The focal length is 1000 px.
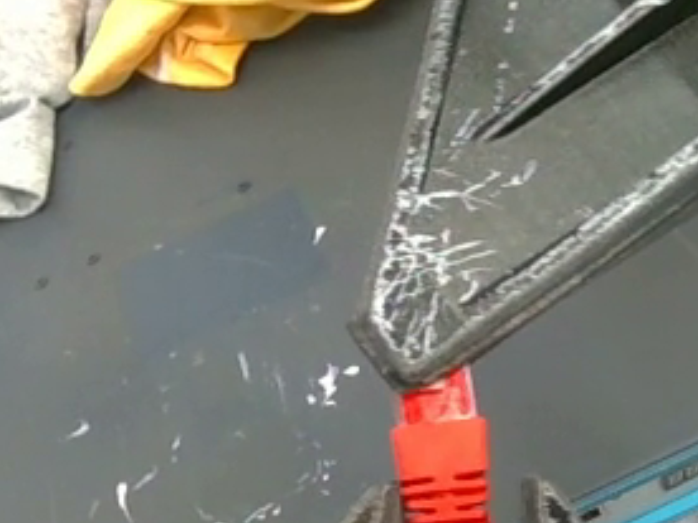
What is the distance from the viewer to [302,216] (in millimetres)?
395

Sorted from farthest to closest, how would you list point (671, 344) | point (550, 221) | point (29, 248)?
1. point (29, 248)
2. point (671, 344)
3. point (550, 221)

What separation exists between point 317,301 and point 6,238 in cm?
15.4

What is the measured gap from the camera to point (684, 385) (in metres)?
0.300

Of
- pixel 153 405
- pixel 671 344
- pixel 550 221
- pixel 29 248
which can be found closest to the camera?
pixel 550 221

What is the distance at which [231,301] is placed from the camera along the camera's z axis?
38.2cm

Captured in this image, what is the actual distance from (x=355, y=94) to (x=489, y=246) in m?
0.289

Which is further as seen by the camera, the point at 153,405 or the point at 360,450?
the point at 153,405

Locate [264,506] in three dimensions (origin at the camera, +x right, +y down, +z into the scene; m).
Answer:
(-0.028, 0.081, 0.327)

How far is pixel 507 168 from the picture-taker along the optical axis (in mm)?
145

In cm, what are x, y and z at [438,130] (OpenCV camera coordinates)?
(1.3, -1.9, 14.7)

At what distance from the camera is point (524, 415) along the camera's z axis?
0.313 meters

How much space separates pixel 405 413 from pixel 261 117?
305 mm

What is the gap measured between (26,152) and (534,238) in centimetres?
34.9

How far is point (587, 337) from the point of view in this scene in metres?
0.321

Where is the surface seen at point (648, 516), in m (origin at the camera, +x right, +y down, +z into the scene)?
(0.097, 0.083, 0.307)

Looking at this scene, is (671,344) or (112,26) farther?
(112,26)

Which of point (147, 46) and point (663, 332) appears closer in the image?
point (663, 332)

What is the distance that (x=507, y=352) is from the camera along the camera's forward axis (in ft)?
1.078

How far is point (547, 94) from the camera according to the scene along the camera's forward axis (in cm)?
14.6

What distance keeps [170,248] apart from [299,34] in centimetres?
11.5

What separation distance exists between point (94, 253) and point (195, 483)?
0.123 m

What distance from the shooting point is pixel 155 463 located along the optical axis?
1.153 feet
